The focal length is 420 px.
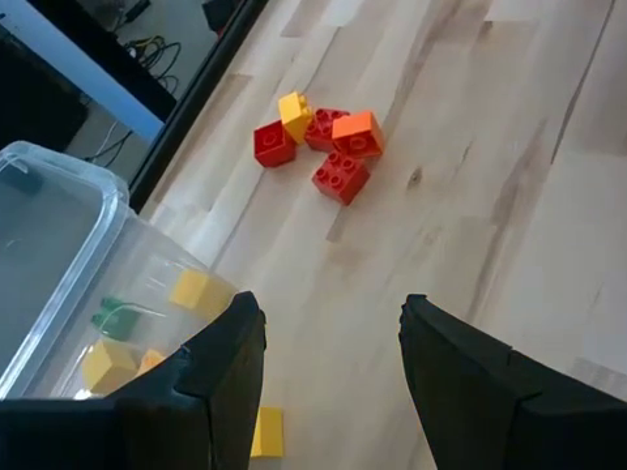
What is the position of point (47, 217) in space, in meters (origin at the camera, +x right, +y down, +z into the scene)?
(-0.226, -0.015, 0.348)

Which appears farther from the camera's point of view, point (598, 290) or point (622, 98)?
point (622, 98)

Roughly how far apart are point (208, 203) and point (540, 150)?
0.284 metres

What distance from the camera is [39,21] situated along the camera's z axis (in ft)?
3.143

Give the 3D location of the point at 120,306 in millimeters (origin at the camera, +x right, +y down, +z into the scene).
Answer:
(-125, 46, 267)

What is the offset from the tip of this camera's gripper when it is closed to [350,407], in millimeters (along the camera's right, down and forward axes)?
(19, 92, 163)

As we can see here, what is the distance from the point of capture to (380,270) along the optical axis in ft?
0.997

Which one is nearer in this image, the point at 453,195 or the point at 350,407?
the point at 350,407

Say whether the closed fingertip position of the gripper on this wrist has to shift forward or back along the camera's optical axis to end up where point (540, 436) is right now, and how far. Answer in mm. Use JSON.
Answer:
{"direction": "back", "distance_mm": 55}

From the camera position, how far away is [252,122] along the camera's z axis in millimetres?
434

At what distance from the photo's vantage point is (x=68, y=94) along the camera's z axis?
7.621ft

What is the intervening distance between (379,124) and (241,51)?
0.231 m

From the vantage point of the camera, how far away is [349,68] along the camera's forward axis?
405mm

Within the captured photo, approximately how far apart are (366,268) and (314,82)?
20.9cm

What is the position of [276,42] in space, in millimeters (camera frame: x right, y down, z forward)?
(-42, -216, 474)

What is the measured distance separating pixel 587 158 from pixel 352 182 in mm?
154

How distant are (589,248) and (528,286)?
4.0 cm

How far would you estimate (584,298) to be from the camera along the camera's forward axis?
0.243 metres

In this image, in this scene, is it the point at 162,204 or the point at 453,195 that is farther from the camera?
the point at 162,204

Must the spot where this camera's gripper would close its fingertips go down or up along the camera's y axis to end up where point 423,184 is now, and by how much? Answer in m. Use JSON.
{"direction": "up", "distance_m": 0.057}

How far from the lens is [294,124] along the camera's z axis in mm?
366

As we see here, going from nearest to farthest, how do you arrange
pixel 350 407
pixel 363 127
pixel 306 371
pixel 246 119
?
pixel 350 407 → pixel 306 371 → pixel 363 127 → pixel 246 119

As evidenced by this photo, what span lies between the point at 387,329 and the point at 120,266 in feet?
0.567

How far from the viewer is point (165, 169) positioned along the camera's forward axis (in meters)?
0.463

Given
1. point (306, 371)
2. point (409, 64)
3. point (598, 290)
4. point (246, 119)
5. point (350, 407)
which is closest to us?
point (598, 290)

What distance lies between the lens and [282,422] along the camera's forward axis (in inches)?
11.29

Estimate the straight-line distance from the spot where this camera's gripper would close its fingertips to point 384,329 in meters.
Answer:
0.185
